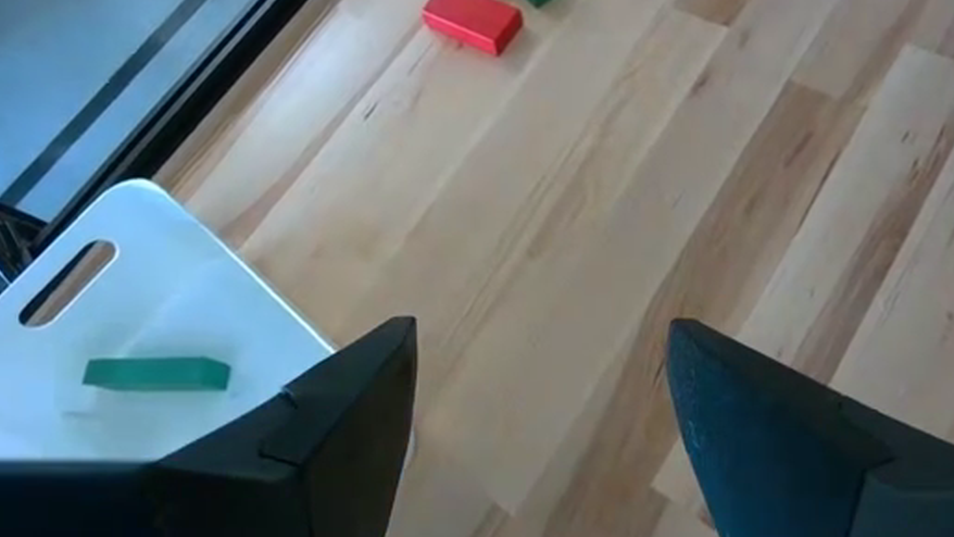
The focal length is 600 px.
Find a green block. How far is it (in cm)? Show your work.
Pixel: (156, 374)
Edges: (84, 375), (228, 373)
Span in pixels = √((228 - 84)² + (375 - 373)²) = 144 px
True span ≈ 7.7 cm
Distance from the camera = focal length · true span / span in pixels = 600 · 7.7 / 144 = 32.1 cm
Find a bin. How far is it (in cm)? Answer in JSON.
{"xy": [125, 306], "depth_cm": 33.5}
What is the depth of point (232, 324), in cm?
34.5
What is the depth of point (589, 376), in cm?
29.8
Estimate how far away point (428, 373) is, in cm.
31.5
